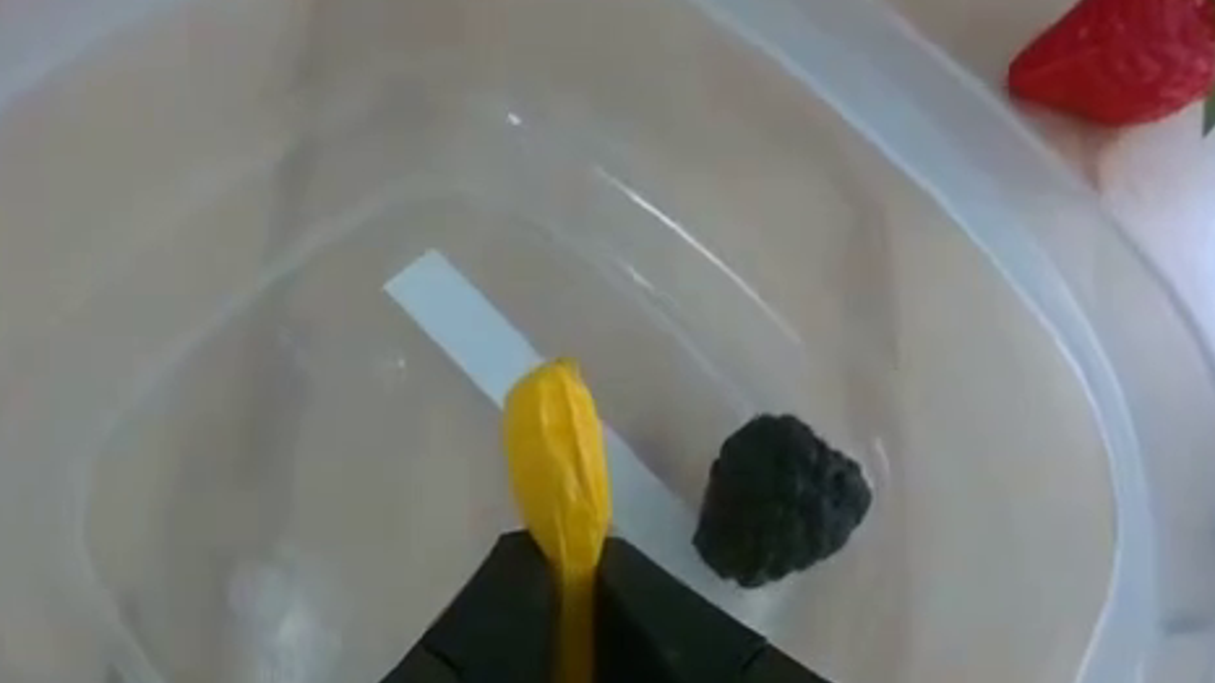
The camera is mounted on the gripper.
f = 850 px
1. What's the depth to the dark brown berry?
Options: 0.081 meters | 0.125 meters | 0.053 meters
0.125 meters
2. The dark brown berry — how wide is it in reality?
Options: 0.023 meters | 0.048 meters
0.023 meters
